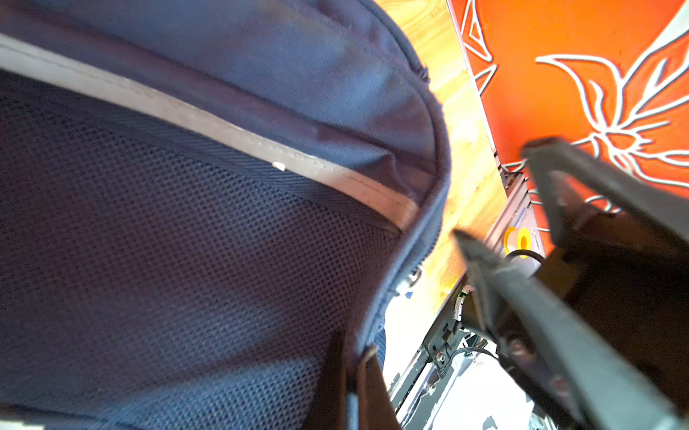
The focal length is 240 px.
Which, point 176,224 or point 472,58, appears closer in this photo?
point 176,224

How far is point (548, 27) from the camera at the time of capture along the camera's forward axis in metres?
0.37

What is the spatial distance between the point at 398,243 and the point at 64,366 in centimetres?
12.2

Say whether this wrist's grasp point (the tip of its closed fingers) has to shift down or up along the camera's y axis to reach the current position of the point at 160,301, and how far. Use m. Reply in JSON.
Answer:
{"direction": "up", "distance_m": 0.018}

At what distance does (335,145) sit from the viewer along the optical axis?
0.271ft

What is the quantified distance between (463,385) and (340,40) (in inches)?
21.19

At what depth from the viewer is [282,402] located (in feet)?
0.29

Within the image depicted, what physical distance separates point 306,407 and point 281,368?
0.02 meters

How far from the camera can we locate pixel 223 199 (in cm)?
8.9

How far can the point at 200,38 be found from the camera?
7.9 centimetres

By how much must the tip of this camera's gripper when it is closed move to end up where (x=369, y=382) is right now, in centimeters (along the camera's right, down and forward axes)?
(0.6, -0.5, -2.6)

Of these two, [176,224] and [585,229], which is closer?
[176,224]

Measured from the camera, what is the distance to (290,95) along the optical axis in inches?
3.23

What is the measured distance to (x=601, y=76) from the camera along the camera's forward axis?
1.203 ft

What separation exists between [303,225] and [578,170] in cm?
10.4

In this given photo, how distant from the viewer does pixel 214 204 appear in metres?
0.09

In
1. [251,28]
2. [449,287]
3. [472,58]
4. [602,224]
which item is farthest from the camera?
[472,58]

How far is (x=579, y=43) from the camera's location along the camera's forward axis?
362 mm

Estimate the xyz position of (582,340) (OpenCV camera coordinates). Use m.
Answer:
(0.078, 0.042, 0.080)

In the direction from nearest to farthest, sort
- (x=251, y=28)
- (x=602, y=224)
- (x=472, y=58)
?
(x=251, y=28)
(x=602, y=224)
(x=472, y=58)

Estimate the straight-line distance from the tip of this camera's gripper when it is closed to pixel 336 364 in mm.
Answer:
21

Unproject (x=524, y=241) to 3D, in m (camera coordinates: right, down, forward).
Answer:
(0.375, 0.069, 0.518)

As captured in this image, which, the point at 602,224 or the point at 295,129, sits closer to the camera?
the point at 295,129

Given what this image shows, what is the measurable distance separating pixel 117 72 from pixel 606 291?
219 millimetres

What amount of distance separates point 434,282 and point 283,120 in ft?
1.19

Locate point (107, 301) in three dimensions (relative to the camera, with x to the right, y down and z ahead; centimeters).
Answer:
(-8.8, 3.2, 8.7)

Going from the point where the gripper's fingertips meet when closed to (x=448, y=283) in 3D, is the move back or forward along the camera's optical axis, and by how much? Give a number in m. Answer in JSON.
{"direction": "forward", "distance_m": 0.304}
